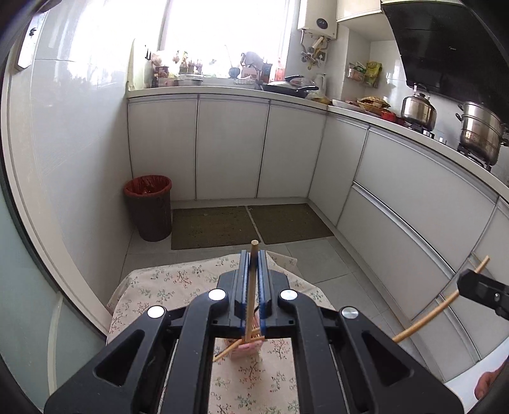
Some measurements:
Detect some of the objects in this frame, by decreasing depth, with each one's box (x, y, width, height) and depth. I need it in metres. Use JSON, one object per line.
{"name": "green floor mat", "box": [248, 204, 85, 40], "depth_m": 1.267}
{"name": "green floor mat", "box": [171, 206, 87, 44], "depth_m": 1.118}
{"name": "black frying pan", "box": [261, 75, 58, 23], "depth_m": 1.098}
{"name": "red container", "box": [381, 111, 17, 12], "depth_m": 0.938}
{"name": "brown trash can", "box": [123, 175, 49, 67], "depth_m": 0.814}

